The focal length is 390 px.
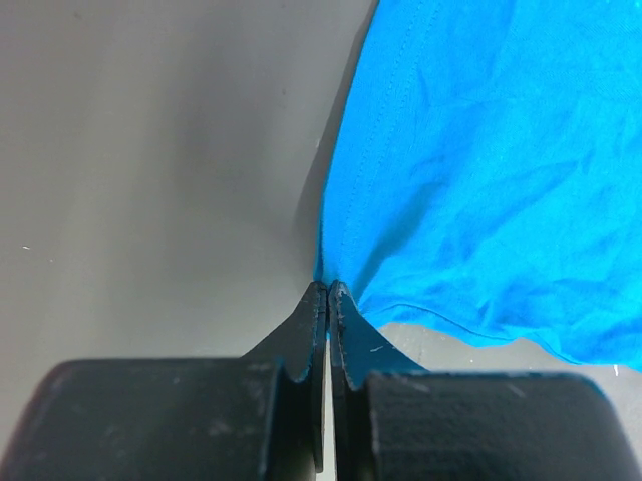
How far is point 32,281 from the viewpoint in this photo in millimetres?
144

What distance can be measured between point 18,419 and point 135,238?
0.097 m

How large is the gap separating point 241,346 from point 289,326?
0.253ft

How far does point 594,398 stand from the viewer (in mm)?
32

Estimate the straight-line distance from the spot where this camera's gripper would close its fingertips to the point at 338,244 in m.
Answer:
0.019

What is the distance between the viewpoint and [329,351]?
8.7cm

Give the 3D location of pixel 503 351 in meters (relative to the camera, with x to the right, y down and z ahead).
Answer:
(0.086, 0.054, 0.190)

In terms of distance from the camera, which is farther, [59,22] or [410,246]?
[410,246]

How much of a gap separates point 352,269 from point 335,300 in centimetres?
3.8

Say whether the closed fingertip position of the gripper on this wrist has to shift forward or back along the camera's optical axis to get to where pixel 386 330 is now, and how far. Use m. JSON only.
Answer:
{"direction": "forward", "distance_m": 0.026}

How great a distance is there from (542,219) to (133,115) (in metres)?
0.165

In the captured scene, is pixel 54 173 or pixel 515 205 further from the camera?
pixel 515 205

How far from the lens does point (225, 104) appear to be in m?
0.134

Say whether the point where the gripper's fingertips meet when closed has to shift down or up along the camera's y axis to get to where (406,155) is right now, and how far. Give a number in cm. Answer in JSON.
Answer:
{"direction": "up", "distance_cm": 5.2}

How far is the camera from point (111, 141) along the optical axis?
0.433ft

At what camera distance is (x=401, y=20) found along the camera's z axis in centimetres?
13.2

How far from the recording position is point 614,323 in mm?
190

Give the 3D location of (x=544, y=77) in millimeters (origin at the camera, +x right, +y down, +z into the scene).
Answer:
(83, -62, 148)

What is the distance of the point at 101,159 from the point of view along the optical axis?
133mm

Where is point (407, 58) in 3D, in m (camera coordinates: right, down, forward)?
(0.029, -0.065, 0.138)

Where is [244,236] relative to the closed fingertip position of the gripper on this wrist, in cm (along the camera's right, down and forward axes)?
(-3.2, -2.1, 0.2)

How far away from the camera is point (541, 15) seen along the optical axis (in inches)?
5.47

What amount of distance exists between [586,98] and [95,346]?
21.9cm

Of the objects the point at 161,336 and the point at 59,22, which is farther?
the point at 161,336

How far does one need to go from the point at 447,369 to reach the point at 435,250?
13.2 centimetres
